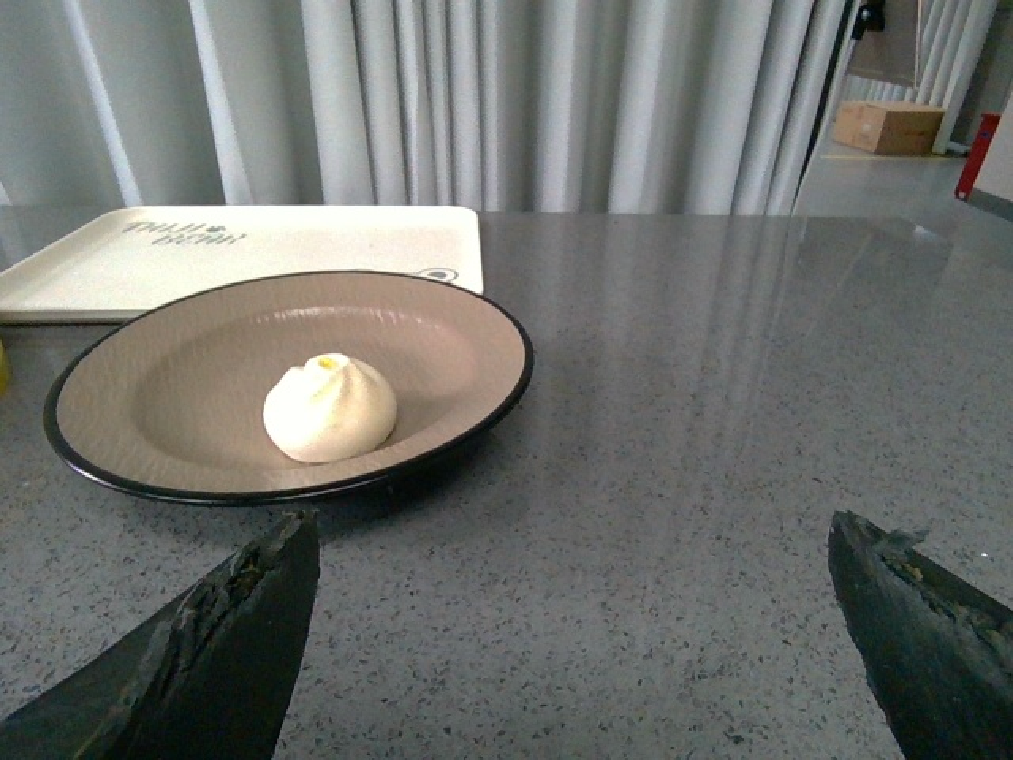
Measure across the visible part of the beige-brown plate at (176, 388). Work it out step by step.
Physical size ~ 21.0 cm
Edge pixels: (44, 427), (532, 350)
Size in pixels = sqrt((532 - 44)**2 + (427 - 350)**2) = 494 px
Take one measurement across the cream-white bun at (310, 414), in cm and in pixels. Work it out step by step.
Physical size ~ 5.7 cm
Edge pixels: (266, 430), (392, 387)
Size in pixels = sqrt((392 - 266)**2 + (430 - 387)**2) = 133 px
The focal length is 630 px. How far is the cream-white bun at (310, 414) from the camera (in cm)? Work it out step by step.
Depth = focal length * physical size / size in pixels = 630 * 5.7 / 133 = 27.0 cm
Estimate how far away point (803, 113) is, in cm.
67.1
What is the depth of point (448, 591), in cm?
24.4
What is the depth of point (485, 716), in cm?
20.1
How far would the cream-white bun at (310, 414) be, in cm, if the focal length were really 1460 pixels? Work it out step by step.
Depth = focal length * physical size / size in pixels = 1460 * 5.7 / 133 = 62.6 cm
